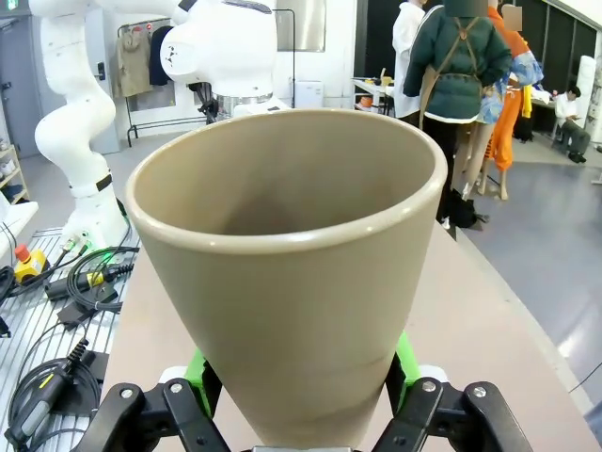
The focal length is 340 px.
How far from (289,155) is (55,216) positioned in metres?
2.999

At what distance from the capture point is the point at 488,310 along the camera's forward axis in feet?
1.530

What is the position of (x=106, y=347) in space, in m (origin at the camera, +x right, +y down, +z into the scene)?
(-0.377, 0.209, 0.560)

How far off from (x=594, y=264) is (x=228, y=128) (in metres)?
2.798

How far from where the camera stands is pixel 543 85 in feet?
12.761

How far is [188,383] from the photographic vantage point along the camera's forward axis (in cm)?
9.5

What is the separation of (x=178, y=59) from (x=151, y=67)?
3521 mm

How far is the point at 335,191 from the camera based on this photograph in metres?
0.122

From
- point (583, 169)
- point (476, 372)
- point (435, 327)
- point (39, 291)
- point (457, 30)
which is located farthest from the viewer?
point (583, 169)

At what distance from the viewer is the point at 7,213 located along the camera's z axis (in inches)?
32.79

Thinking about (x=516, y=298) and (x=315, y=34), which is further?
(x=315, y=34)

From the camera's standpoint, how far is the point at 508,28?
1455 millimetres

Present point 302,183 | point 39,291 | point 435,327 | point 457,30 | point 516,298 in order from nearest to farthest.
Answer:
point 302,183 → point 435,327 → point 39,291 → point 457,30 → point 516,298

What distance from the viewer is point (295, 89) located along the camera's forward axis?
3555mm

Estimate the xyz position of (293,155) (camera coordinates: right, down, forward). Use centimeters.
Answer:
(-0.3, -2.9, 11.9)

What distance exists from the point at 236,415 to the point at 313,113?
33.8 cm

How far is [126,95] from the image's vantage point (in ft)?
10.319

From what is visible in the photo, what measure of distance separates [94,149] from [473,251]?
3.851 metres

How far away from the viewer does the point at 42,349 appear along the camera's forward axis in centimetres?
53.2

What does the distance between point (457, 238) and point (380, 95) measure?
1.376m

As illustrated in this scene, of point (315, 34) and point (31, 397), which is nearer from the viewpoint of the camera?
point (31, 397)

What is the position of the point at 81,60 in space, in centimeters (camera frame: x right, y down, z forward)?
(-48.4, -38.8, 56.2)

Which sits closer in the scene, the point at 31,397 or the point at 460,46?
the point at 31,397
